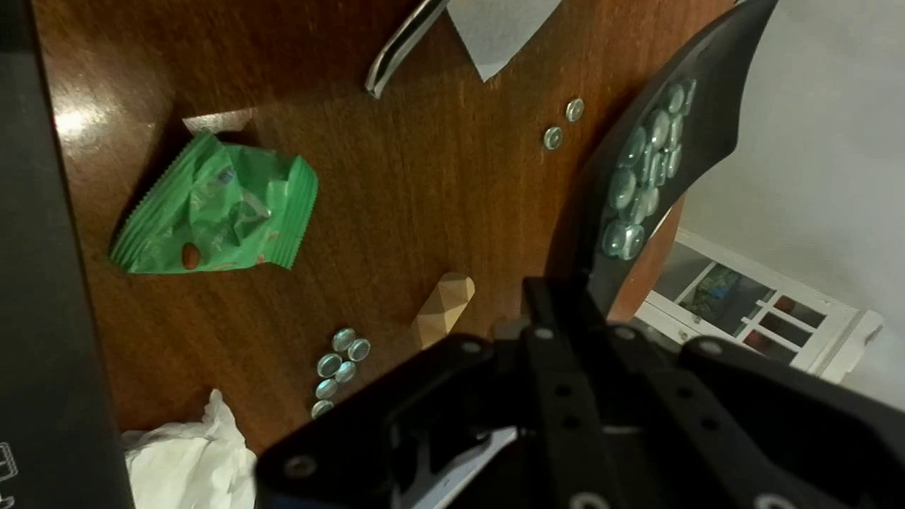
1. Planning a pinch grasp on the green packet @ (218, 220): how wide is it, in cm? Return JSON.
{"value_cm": 8.5}
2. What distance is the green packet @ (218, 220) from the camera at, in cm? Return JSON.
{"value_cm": 26.0}
